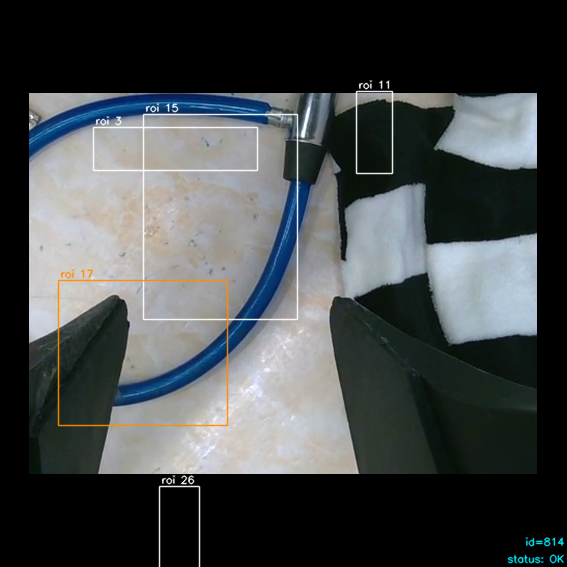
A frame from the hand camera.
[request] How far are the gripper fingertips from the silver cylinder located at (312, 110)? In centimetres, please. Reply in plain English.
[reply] About 14 cm straight-line.
